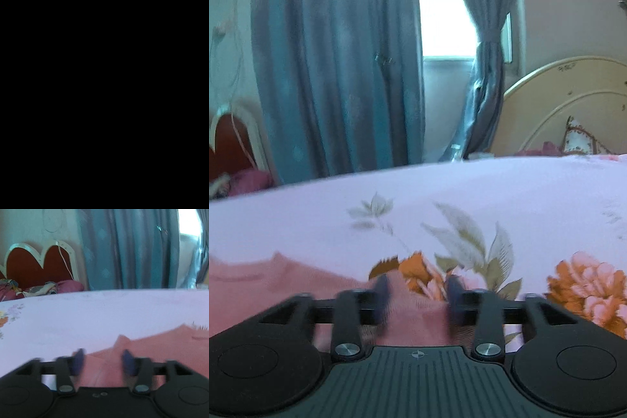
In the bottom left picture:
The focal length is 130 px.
Taking 70 centimetres as the threshold, is the red heart-shaped headboard at x=38, y=267 beyond it from the camera? Reply YES or NO. Answer: YES
What's the camera's distance to the pale pink bedsheet at x=90, y=316 in cm? Answer: 27.7
How far from the camera would you say the small pink knit sweater at x=176, y=350 is in cm? Answer: 16.7
